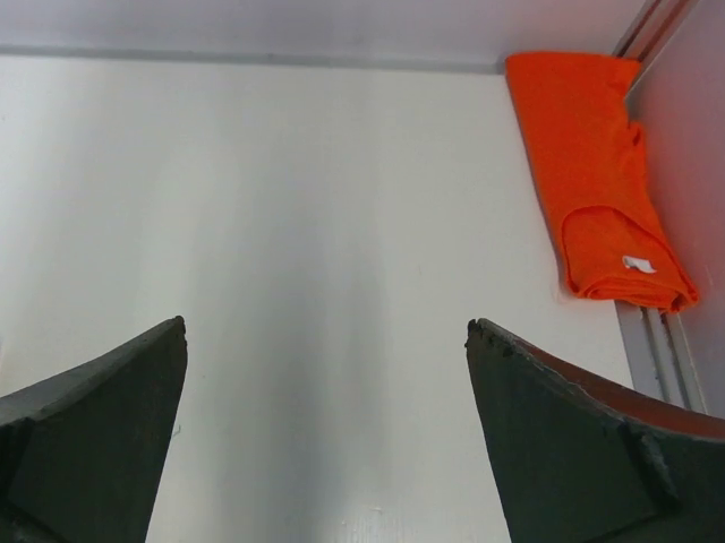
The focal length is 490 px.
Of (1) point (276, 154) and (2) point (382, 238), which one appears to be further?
(1) point (276, 154)

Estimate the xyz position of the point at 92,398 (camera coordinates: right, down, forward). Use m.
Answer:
(-0.049, 0.023, 0.086)

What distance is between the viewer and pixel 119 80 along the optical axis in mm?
508

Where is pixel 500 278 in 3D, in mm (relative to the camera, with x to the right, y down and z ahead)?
(122, 7, 444)

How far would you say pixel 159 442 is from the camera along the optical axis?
4.73 inches

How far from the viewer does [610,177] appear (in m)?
0.49

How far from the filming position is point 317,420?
37.8 centimetres

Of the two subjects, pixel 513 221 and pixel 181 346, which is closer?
pixel 181 346

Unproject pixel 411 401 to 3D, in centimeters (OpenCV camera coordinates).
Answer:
(3.9, 10.3, 39.2)

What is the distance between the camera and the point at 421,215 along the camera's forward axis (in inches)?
18.34

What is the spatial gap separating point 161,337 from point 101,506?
0.04m

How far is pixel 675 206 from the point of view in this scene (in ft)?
1.64

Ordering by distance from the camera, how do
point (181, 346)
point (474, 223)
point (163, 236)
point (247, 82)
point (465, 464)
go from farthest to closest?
point (247, 82) > point (474, 223) > point (163, 236) > point (465, 464) > point (181, 346)

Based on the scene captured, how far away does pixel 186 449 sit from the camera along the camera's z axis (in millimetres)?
359

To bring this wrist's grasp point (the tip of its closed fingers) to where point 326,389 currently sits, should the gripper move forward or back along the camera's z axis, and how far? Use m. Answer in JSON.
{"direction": "forward", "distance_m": 0.240}

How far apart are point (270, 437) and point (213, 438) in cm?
4.3

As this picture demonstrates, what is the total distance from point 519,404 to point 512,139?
0.45 m

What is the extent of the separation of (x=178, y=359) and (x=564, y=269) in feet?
1.30

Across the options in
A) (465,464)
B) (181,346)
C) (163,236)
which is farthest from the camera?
(163,236)

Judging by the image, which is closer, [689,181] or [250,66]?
[689,181]

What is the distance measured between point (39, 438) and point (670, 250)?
21.13 inches

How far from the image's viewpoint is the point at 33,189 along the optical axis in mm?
442

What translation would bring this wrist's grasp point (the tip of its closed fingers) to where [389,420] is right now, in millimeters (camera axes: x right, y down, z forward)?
(32, 99, 235)

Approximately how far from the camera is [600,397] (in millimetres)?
89

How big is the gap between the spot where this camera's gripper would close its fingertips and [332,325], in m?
0.27

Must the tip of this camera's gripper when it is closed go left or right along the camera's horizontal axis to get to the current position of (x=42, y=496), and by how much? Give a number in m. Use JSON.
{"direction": "left", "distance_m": 0.038}

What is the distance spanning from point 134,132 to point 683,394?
56.7cm
